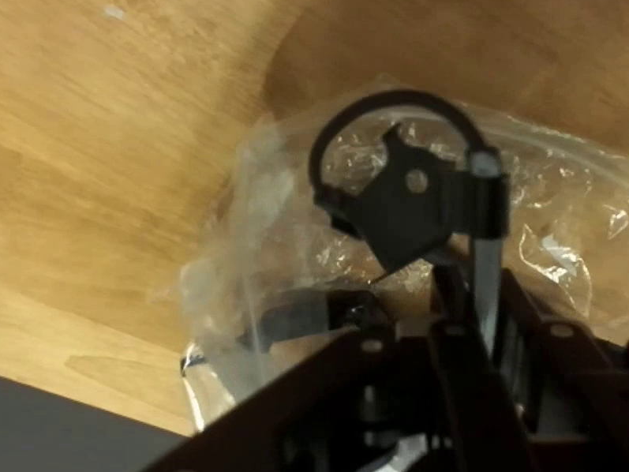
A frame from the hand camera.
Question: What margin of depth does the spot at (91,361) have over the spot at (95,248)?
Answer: 1.8 inches.

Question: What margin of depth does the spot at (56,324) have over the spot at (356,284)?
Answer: 2.1 inches.

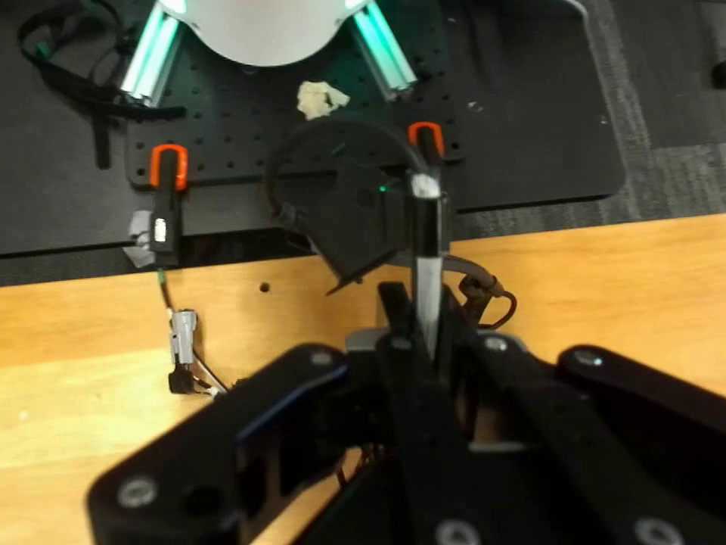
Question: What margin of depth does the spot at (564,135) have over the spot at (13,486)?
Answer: 6.0 inches.

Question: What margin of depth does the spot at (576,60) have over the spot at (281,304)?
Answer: 4.6 inches.

